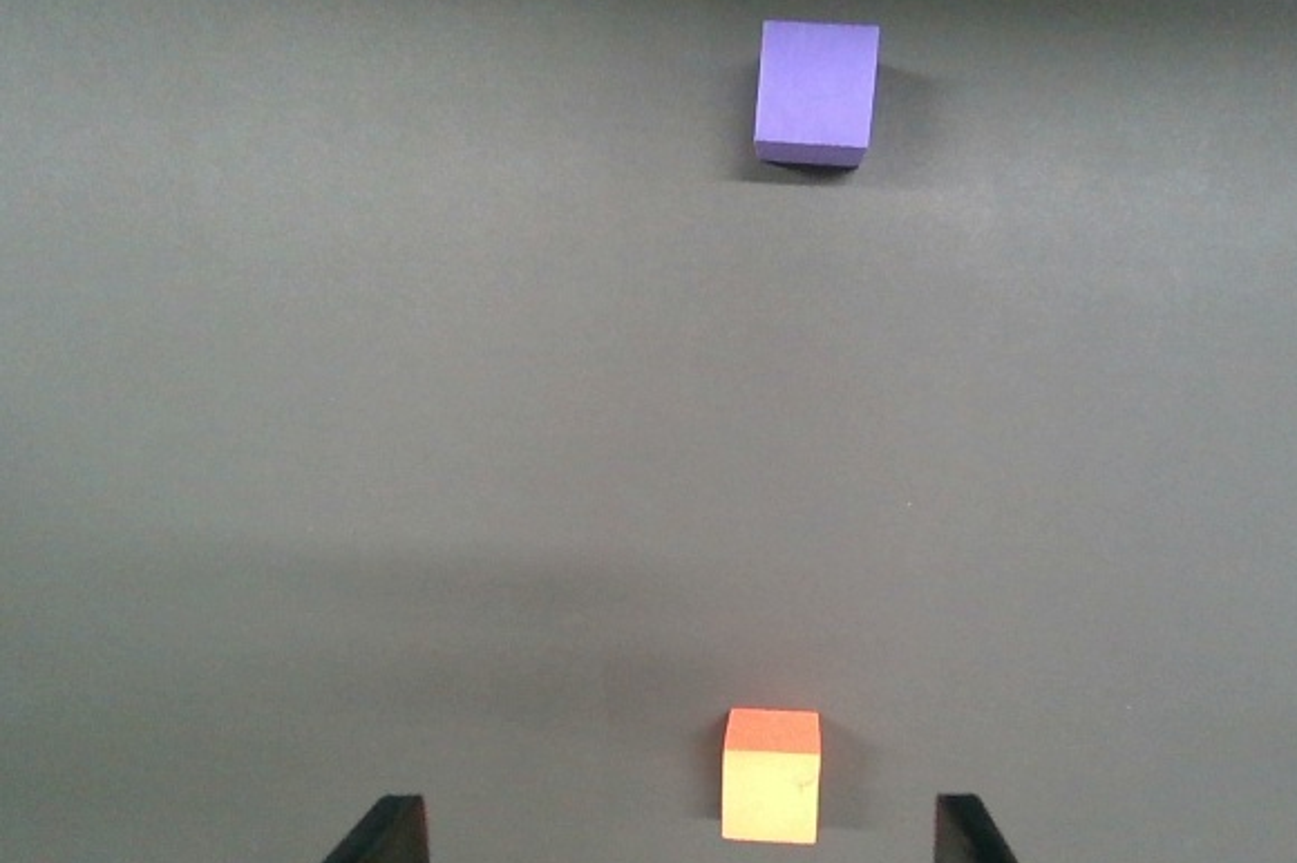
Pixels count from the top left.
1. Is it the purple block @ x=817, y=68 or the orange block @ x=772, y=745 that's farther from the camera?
the orange block
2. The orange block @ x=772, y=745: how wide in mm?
60 mm
